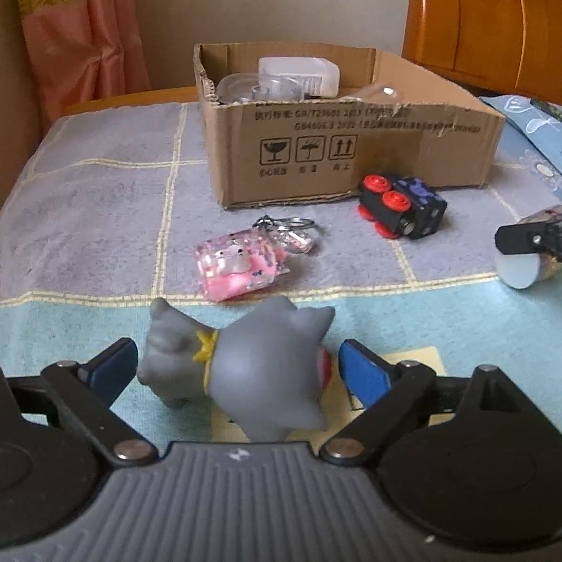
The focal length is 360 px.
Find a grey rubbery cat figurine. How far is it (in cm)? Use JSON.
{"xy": [243, 383], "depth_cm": 11.7}
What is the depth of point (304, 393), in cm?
11.7
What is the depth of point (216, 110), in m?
0.20
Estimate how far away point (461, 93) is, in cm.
27.5
